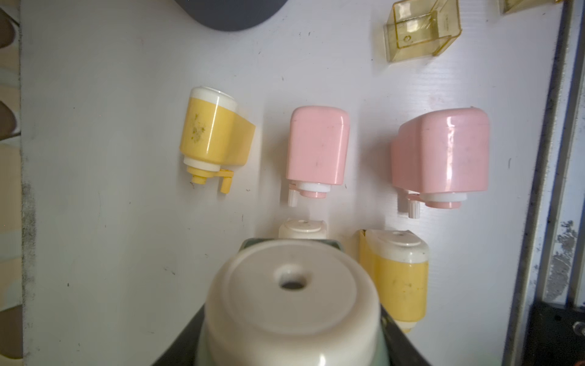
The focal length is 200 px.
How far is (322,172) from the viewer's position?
176 millimetres

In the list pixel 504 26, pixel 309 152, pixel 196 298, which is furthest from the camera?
pixel 196 298

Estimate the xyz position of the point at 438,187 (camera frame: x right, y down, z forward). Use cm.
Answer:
(11.8, 0.4, 16.5)

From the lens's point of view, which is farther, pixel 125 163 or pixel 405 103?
pixel 125 163

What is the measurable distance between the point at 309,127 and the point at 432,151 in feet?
0.33

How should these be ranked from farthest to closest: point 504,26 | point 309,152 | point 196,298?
point 196,298 → point 504,26 → point 309,152

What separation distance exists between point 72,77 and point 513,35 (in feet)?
1.84

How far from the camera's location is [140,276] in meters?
0.30

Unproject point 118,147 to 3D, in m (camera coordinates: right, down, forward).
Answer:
(-0.248, -0.046, 0.291)

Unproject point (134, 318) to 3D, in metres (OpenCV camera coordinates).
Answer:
(-0.235, 0.191, 0.304)

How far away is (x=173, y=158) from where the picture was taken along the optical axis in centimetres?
27.9

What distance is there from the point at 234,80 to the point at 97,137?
0.725 feet

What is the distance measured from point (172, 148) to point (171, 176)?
0.04m

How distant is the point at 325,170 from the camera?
0.577 feet

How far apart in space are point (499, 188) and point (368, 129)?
15.5 cm

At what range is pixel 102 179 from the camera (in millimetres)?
298

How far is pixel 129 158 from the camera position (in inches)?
11.41

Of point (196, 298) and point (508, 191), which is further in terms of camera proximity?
point (196, 298)

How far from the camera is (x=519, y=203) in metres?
0.22

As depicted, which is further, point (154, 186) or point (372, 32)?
point (154, 186)

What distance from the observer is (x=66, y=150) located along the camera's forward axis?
12.02 inches

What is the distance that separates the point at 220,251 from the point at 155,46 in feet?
0.89

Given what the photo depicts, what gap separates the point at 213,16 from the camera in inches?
9.08
